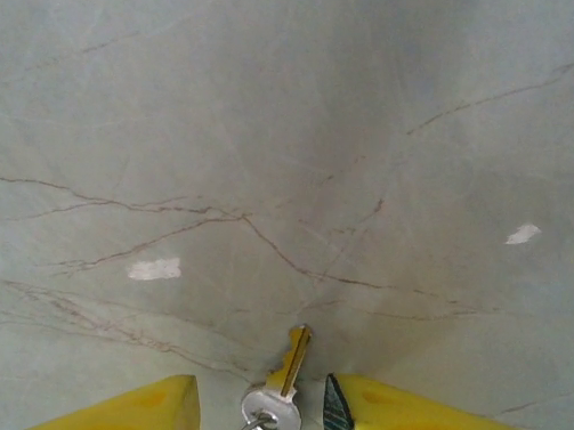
what depth is the key seen at column 282, row 391 at
Answer in a sentence.
Answer: The distance from the camera to the key seen at column 282, row 391 is 9.4 centimetres.
How far to the left or right of where the gripper is pointing is the key seen at column 282, row 391? Answer in a sentence.
Answer: The sideways correction needed to align the end effector with the key seen at column 282, row 391 is 0.4 centimetres to the right.
